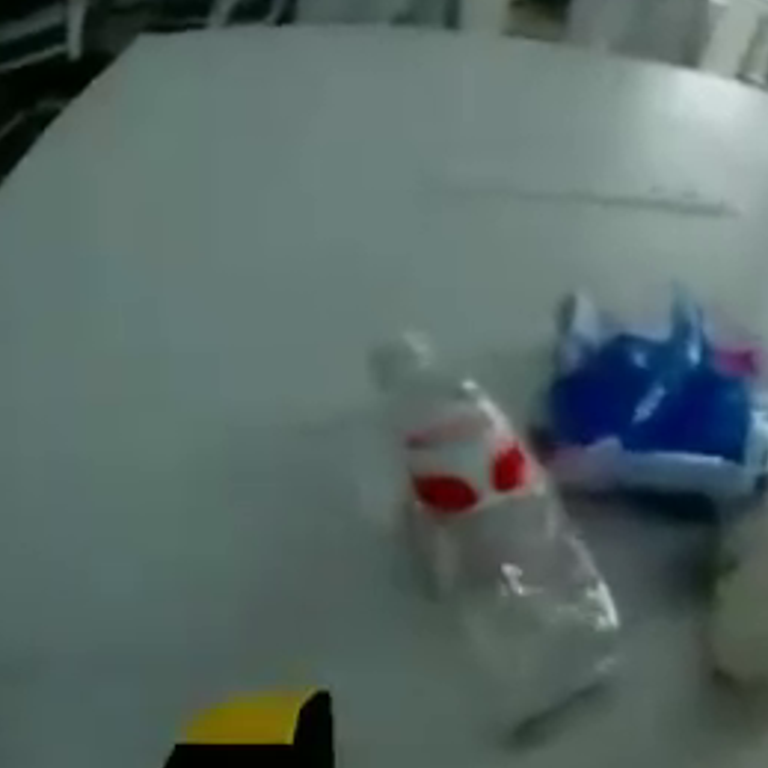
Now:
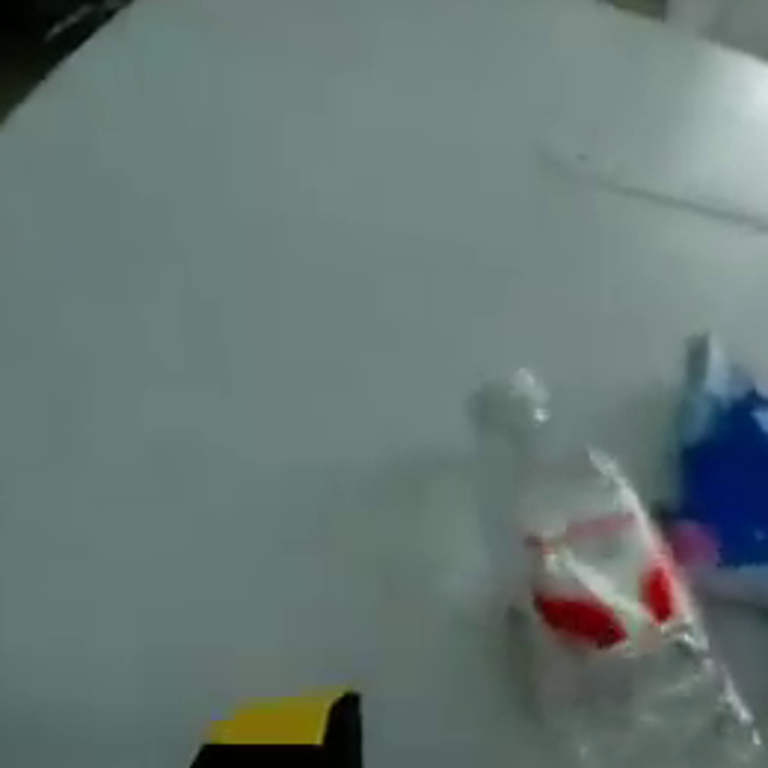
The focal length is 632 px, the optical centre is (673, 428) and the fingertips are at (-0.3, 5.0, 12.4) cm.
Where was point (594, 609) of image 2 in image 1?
[457, 484]
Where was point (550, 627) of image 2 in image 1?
[427, 508]
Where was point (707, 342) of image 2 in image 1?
[575, 296]
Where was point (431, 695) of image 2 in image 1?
[349, 594]
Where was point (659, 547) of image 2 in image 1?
[516, 439]
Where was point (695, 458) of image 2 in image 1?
[565, 387]
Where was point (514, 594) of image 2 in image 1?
[405, 496]
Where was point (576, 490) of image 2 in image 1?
[443, 401]
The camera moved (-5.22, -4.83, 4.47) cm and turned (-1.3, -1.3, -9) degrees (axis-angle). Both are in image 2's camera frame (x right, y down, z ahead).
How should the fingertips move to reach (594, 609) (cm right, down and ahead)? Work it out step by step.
In image 1: (457, 484)
Lens distortion: small
With the camera's turn undone = (457, 484) rotated by (1.3, 1.3, 9) degrees = (468, 436)
Shift in y = 436 - 609 = -173 px
Pixels from centre = 436 - 428 = 8 px
Depth = (focal length * move down - pixels from centre * move ahead) / shift = (632 * (-4.83) - 8 * 4.47) / (-173) = (-3052.56 - 35.76) / (-173) = -3088.32 / (-173) = 17.9 cm
Right of the camera ~ -2.3 cm
Down from the camera ~ 5.3 cm
From the fingertips = (right, down, depth) - fingertips = (-2.3, 5.3, 17.9) - (-0.3, 5.0, 12.4) = (-2.0, 0.3, 5.5) cm
Between the fingers? no
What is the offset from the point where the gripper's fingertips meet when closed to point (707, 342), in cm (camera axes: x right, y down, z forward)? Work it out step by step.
In image 1: (575, 296)
Lens distortion: small
With the camera's turn undone = (575, 296) rotated by (1.3, 1.3, 9) degrees = (612, 269)
Shift in x = 612 - 707 = -95 px
Pixels from centre = 612 - 673 = -61 px
Depth = (focal length * move right - pixels from centre * move ahead) / shift = (632 * (-5.22) - (-61) * 4.47) / (-95) = (-3299.04 - (-272.67)) / (-95) = -3026.37 / (-95) = 31.9 cm
Right of the camera = (x - centre x) * depth / focal length = (707 - 673) * 31.9 / 632 = 1.7 cm
Down from the camera = (y - centre y) * depth / focal length = (342 - 428) * 31.9 / 632 = -4.3 cm
From the fingertips = (right, down, depth) - fingertips = (1.7, -4.3, 31.9) - (-0.3, 5.0, 12.4) = (2.0, -9.3, 19.5) cm
Between the fingers? no
